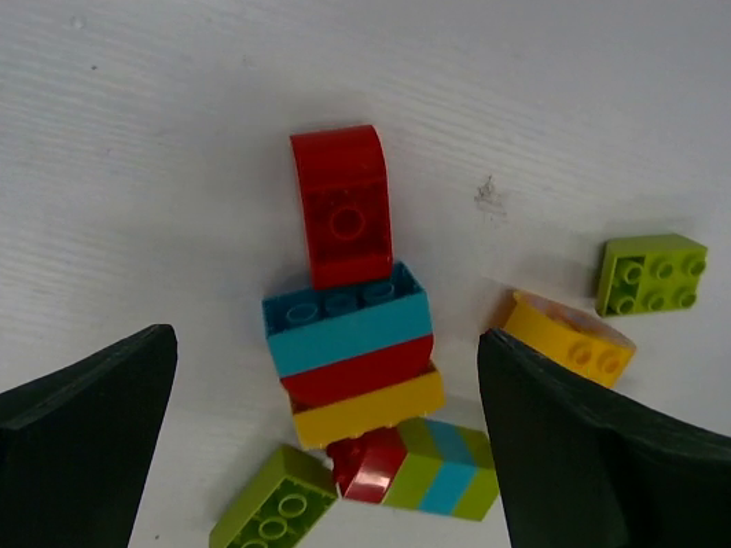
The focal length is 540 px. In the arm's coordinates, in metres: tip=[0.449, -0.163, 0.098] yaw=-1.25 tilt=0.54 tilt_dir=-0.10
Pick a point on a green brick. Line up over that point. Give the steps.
Green brick: at (290, 493)
Going straight down, the gripper lands at: (284, 248)
Gap right in the image: about -0.004 m
Gap up in the image: about -0.113 m
Image right, in the arm's axes = (cos(yaw), sin(yaw)) = (cos(-1.25), sin(-1.25)) = (0.315, -0.949)
Image up, in the arm's axes = (-sin(yaw), cos(yaw)) = (0.949, 0.315)
Move = gap right * image right + gap up * image up = -0.004 * (0.315, -0.949) + (-0.113) * (0.949, 0.315) = (-0.108, -0.032) m
Target = tip + move = (0.449, -0.163) + (-0.108, -0.032) = (0.341, -0.195) m
Length of the move = sqrt((-0.108)^2 + (-0.032)^2) = 0.113 m
Lined up before moving (within 0.02 m)? 0.113 >= 0.02, so no
